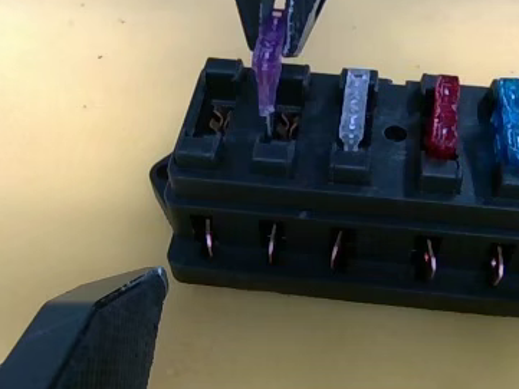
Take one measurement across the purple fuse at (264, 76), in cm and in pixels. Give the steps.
Actual span ≈ 2.1 cm
Opposite edges: (260, 115), (273, 10)
Span in the image = √((273 - 260)² + (115 - 10)²) = 106 px
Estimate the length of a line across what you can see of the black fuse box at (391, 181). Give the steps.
Actual span ≈ 4.9 cm
Opposite edges: (381, 302), (400, 85)
Span in the image = √((400 - 381)² + (302 - 85)²) = 218 px
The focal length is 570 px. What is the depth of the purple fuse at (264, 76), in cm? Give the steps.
Distance from the camera = focal length · actual span / span in the image = 570 · 2.1 / 106 = 11.3 cm
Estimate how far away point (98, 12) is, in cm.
18.7
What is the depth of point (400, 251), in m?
0.119
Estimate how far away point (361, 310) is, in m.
0.127
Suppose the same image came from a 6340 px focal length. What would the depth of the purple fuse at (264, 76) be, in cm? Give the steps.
Distance from the camera = focal length · actual span / span in the image = 6340 · 2.1 / 106 = 125.6 cm
